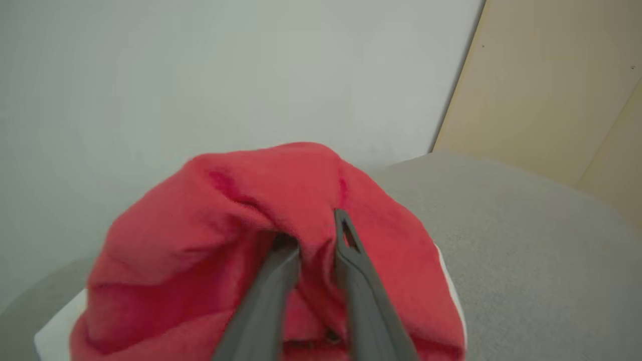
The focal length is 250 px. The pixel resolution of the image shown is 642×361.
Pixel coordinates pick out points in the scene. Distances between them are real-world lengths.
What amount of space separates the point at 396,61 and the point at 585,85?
2.131 feet

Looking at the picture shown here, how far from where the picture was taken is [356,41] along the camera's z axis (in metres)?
0.58

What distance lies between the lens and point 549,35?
712 millimetres

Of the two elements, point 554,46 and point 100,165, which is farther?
point 554,46

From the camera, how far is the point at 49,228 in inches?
14.50

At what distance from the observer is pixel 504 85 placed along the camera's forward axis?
82.5cm

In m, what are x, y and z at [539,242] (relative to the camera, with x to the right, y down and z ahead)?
(0.281, 0.055, 0.301)

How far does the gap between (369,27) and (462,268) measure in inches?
23.64

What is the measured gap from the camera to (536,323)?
0.636 feet

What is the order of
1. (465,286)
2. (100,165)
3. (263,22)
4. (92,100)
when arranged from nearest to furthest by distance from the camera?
(465,286), (92,100), (100,165), (263,22)

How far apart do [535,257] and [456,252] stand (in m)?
0.10

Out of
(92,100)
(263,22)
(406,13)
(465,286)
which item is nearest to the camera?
(465,286)

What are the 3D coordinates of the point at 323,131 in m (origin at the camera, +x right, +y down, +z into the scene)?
(0.010, -0.183, 0.657)

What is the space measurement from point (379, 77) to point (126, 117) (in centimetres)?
61.6

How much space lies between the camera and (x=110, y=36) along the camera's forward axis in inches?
12.47

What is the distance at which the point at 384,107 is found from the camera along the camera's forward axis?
0.78 m

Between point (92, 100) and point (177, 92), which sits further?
point (177, 92)

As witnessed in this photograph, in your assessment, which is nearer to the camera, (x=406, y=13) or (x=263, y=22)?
(x=263, y=22)

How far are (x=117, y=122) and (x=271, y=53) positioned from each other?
0.29m

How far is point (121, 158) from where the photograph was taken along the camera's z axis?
392 mm

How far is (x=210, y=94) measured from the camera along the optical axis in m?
0.44

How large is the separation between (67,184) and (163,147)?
14.8 centimetres

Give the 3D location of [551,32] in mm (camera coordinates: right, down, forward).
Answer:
(721, -518, 707)
